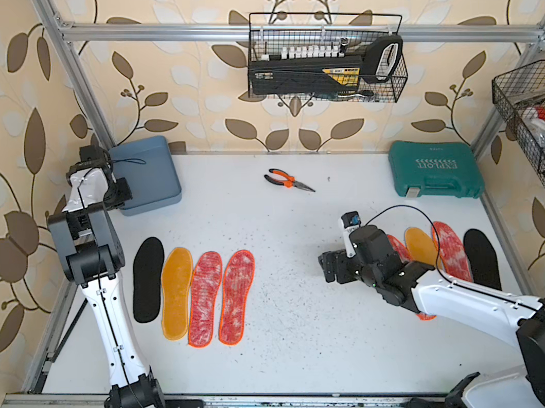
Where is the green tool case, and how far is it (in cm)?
(419, 168), 112.9 cm
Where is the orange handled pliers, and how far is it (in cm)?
(289, 182), 114.3 cm
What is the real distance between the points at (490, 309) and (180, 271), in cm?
69.6
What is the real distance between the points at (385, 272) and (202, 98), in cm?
72.1
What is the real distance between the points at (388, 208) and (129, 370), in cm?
57.1
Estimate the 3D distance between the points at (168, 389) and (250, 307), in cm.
24.4
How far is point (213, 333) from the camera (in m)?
0.867
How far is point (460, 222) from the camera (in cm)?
107.8
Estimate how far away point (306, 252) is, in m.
1.001
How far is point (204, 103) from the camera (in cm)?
111.4
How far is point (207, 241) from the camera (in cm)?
102.9
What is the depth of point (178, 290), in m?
0.933
